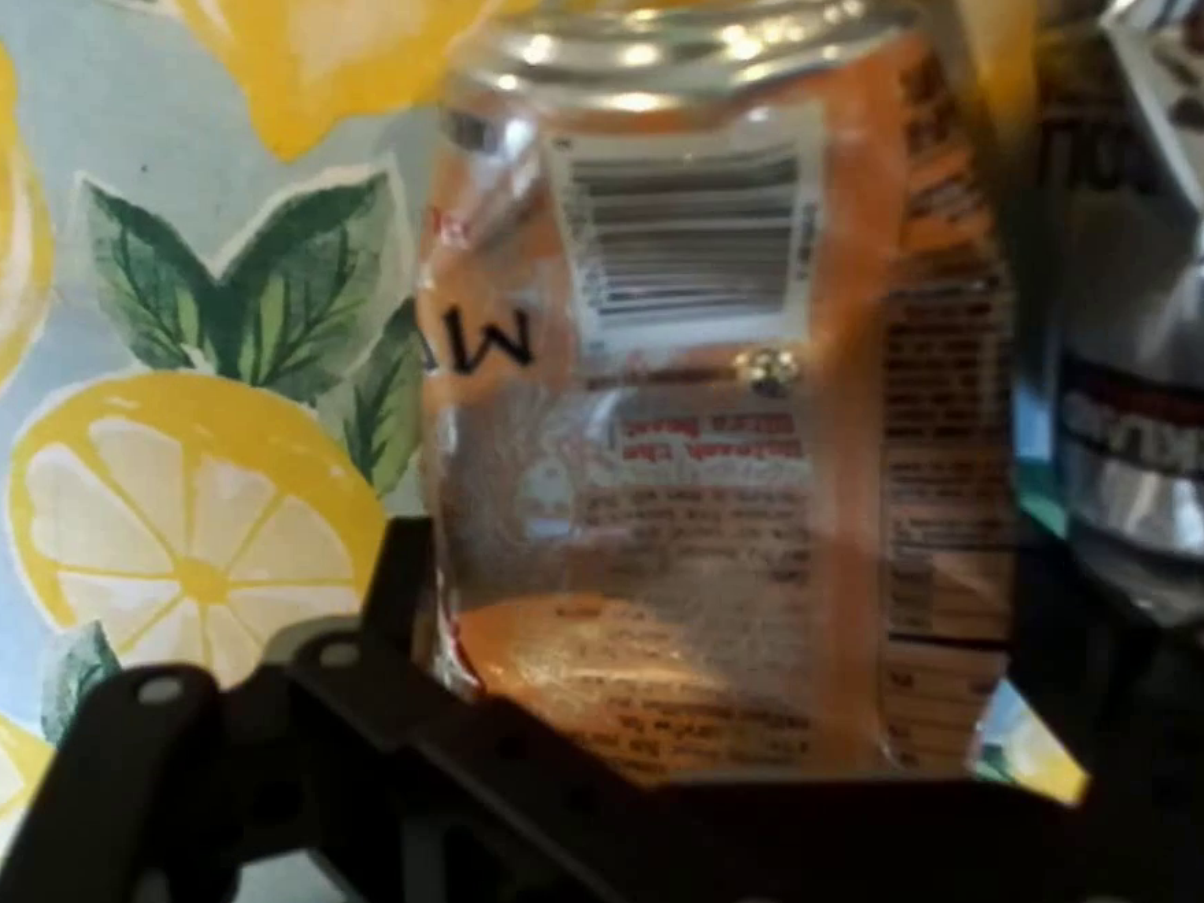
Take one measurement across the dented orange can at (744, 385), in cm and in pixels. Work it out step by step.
True size ≈ 7.7 cm
Edge pixels: (426, 402), (1005, 372)
Size in the image = √((1005 - 426)² + (402 - 372)²) = 580 px
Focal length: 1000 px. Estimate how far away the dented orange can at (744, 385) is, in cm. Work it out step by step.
Depth = focal length × true size / size in the image = 1000 × 7.7 / 580 = 13.3 cm
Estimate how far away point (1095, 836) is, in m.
0.08
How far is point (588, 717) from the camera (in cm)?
14.7
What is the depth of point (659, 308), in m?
0.13
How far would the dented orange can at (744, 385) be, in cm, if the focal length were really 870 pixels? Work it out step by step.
Depth = focal length × true size / size in the image = 870 × 7.7 / 580 = 11.6 cm
